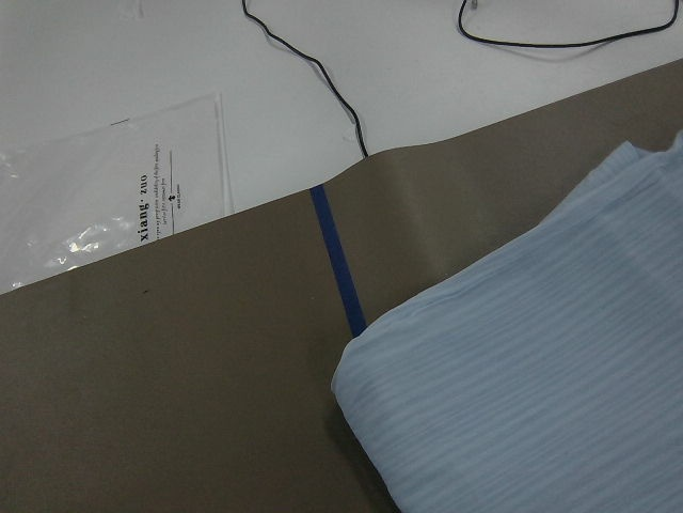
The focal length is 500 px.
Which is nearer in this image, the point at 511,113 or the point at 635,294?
the point at 635,294

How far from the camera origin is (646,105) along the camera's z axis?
333 millimetres

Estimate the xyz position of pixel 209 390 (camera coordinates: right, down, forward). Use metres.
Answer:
(-0.080, 0.080, 0.302)

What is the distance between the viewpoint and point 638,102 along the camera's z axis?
0.335 m

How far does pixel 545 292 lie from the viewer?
28.8 cm

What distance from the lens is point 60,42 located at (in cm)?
69.4

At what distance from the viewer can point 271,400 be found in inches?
11.47

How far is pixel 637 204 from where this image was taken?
0.972 feet

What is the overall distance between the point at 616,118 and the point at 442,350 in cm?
20.3

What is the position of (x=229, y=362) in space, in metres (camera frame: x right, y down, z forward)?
(-0.069, 0.064, 0.307)

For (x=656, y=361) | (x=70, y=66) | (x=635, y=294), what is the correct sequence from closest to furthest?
1. (x=656, y=361)
2. (x=635, y=294)
3. (x=70, y=66)

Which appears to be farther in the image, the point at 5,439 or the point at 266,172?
the point at 266,172

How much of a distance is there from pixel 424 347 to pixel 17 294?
30.1 cm

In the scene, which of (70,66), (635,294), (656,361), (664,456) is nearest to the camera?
(664,456)

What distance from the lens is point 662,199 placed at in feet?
0.971

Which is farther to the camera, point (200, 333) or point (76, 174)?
point (76, 174)

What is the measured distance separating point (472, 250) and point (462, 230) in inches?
0.60

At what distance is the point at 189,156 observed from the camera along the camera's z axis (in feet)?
1.765

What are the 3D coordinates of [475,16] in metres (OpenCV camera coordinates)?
(0.149, -0.271, 0.554)

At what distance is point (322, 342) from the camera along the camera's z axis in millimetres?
302

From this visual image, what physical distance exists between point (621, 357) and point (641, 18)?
1.376 ft

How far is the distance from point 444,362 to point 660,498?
0.374ft

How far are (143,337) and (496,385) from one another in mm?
223
